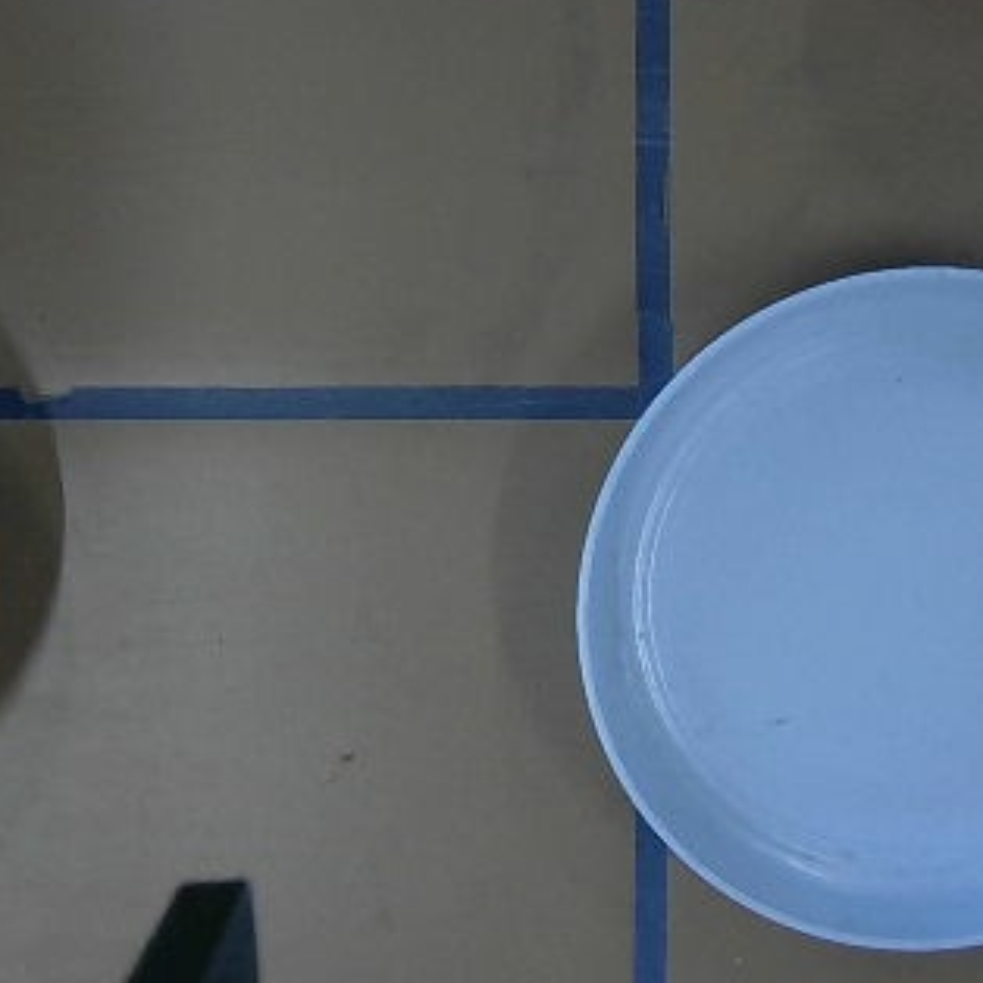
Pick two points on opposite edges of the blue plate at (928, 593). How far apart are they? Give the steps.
True size ≈ 20.2 cm
Edge pixels: (925, 270), (925, 946)
Size in the image = 946 − 270 = 676 px
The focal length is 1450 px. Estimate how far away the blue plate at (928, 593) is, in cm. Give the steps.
Distance = focal length × true size ÷ size in the image = 1450 × 20.2 ÷ 676 = 43.3 cm
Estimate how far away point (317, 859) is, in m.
0.45
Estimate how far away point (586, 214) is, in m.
0.43
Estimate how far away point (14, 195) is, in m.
0.43
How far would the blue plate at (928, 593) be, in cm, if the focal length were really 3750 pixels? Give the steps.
Distance = focal length × true size ÷ size in the image = 3750 × 20.2 ÷ 676 = 112.1 cm
